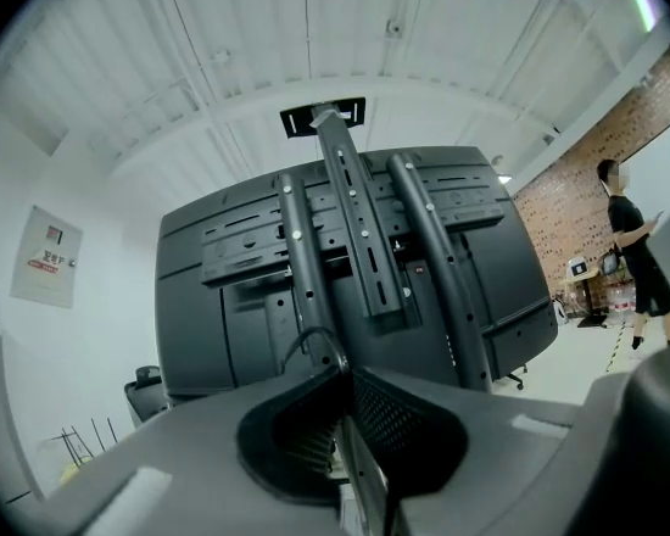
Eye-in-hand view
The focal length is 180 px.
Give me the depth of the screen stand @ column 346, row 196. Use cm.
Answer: 33.7 cm
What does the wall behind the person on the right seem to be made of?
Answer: Brick
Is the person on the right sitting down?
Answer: No, the person is upright on their feet.
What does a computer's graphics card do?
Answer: It produces the images that are shown on the display.
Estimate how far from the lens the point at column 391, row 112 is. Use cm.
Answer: 139.2 cm
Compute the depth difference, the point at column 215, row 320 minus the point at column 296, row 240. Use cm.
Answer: 10.6 cm
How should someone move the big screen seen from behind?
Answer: Slowly, keeping it upright and steady
